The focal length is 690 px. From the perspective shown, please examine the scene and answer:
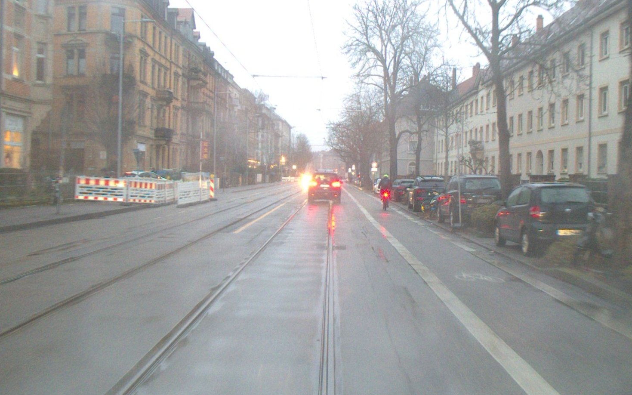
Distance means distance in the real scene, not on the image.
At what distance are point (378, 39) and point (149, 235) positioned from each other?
80.6ft

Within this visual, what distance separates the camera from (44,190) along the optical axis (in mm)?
29828

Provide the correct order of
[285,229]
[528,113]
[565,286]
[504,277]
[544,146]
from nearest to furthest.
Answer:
1. [565,286]
2. [504,277]
3. [285,229]
4. [544,146]
5. [528,113]

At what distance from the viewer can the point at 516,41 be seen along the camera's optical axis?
18976mm

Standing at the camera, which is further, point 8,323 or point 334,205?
point 334,205

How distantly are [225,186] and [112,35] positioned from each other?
61.1 ft

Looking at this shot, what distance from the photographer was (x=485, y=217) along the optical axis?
789 inches

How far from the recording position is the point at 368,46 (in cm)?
5127

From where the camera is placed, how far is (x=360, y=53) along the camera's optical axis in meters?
49.4

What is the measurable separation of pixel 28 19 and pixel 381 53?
76.0 feet

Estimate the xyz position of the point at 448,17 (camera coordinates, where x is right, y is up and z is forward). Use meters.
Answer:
(4.52, 5.85, 23.35)

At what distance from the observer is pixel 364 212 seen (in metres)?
31.5

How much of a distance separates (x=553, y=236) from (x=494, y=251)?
2302 mm

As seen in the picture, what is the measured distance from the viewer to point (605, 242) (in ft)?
41.9

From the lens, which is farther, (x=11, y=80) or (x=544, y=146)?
(x=544, y=146)

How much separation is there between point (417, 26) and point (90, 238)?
29.5 m

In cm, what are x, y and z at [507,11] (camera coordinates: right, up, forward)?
(508, 470, 1814)

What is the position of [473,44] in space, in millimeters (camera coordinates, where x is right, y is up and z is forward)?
(4506, 4154, 19610)

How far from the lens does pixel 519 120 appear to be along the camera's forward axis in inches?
2180

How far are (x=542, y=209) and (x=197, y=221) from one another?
19.7 m

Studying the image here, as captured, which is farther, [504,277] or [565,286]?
[504,277]

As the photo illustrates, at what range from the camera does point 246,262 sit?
12.1 m

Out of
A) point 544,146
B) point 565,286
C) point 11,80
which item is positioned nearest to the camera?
point 565,286
